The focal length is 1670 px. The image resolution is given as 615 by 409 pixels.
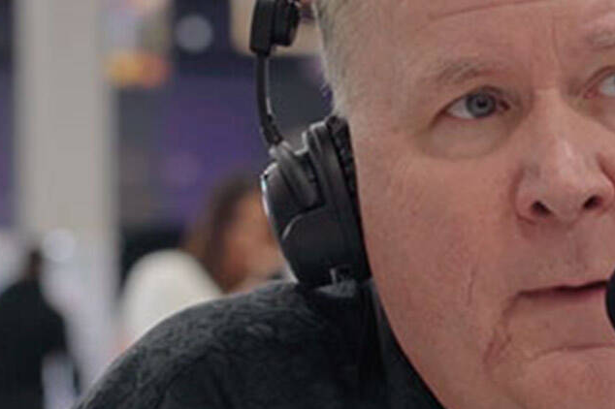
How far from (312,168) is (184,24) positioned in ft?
63.7

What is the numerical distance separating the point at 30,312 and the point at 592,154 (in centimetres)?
644

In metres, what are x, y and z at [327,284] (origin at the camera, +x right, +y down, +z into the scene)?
(0.01, 0.06, 1.22)

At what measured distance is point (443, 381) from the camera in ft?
3.43

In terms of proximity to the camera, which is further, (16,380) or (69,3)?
(69,3)

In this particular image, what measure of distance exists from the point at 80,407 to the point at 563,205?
0.39m

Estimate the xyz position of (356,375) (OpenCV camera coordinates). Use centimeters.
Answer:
(3, 12, 117)

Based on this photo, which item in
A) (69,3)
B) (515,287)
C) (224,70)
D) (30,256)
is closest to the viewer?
(515,287)

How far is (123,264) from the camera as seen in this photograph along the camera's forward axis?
994 cm

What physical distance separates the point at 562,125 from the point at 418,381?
0.21 meters

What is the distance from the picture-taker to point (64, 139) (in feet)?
30.4

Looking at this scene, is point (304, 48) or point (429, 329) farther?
point (304, 48)

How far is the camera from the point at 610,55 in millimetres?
1004

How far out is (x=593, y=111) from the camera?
1.00 metres

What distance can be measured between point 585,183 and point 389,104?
149 millimetres

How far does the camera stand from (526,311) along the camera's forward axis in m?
0.98

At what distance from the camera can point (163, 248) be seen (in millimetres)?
10350

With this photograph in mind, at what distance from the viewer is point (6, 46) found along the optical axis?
64.6 feet

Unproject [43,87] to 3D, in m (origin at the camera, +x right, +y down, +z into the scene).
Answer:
(-1.45, -0.64, 9.25)

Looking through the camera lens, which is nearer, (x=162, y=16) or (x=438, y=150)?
(x=438, y=150)

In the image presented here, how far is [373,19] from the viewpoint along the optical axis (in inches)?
41.7

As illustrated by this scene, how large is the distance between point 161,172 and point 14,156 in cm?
178

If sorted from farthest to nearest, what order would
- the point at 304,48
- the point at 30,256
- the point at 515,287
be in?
the point at 30,256 → the point at 304,48 → the point at 515,287
